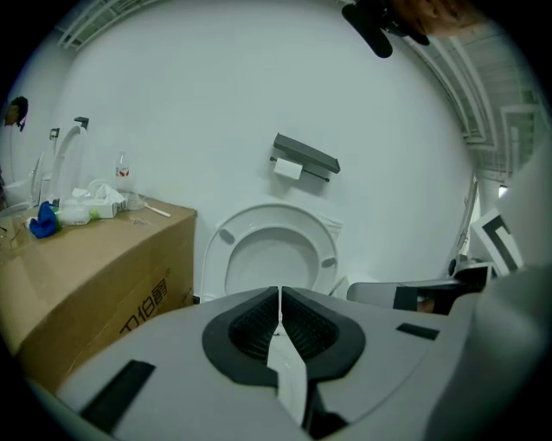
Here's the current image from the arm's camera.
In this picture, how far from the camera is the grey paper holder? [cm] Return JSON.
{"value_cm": 46.8}
